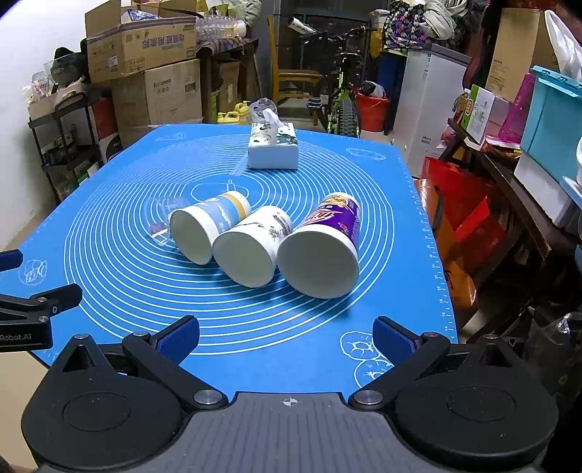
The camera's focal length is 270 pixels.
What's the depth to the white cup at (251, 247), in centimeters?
Approximately 26.0 centimeters.
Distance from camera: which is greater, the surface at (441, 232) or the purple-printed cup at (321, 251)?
The surface at (441, 232).
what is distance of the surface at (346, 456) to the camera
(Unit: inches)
Approximately 1.5 inches.
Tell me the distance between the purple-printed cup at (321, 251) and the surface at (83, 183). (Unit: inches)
Approximately 21.6 inches.
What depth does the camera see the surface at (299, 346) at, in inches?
Approximately 9.8 inches.
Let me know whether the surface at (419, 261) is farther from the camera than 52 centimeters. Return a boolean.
False
